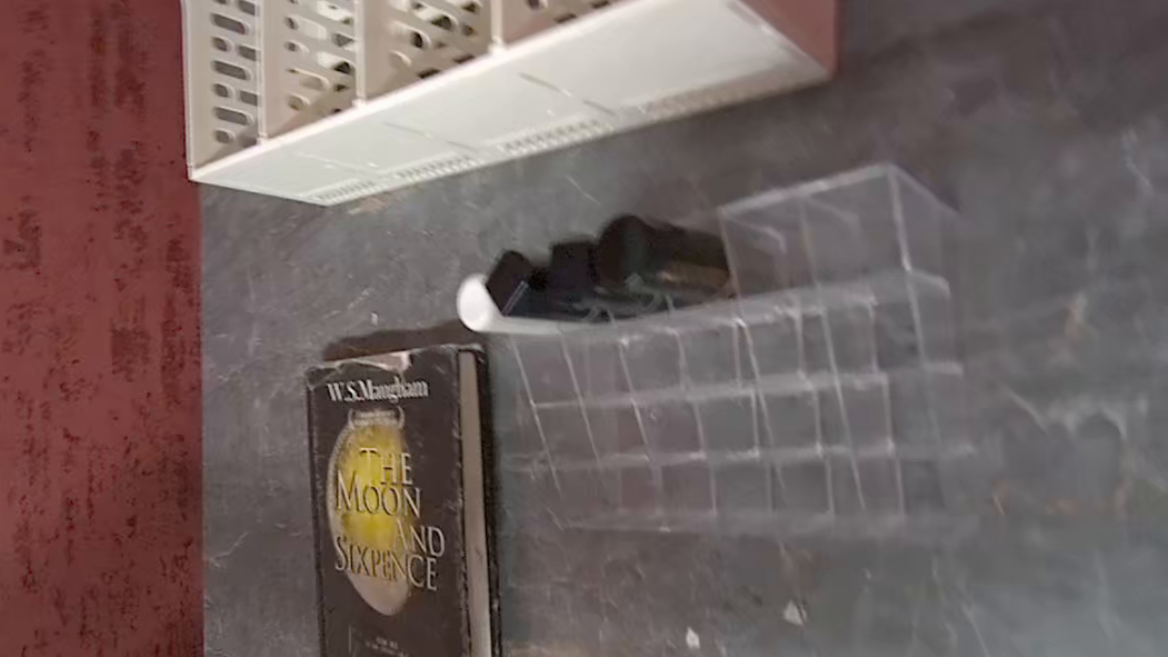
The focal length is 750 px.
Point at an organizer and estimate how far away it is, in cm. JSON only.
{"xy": [774, 414], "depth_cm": 28.9}
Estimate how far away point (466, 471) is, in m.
0.385
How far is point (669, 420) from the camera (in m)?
0.320
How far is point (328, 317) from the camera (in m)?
0.489
